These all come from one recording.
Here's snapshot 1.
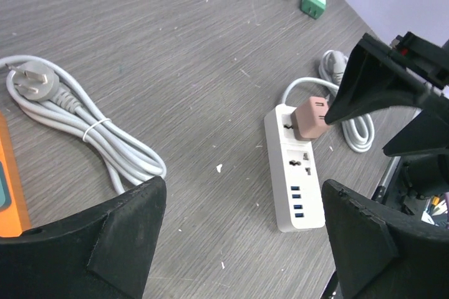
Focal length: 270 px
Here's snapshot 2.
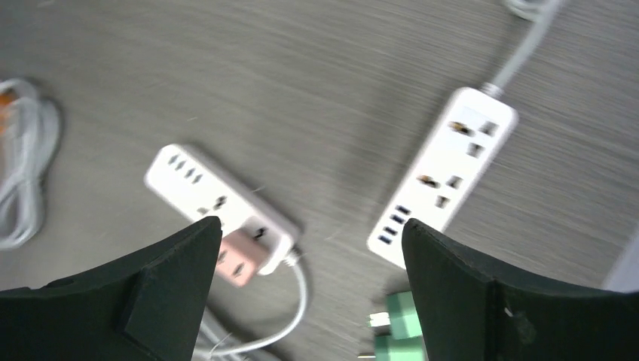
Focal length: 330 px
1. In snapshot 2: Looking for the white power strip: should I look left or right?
Right.
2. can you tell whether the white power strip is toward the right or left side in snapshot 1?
Right.
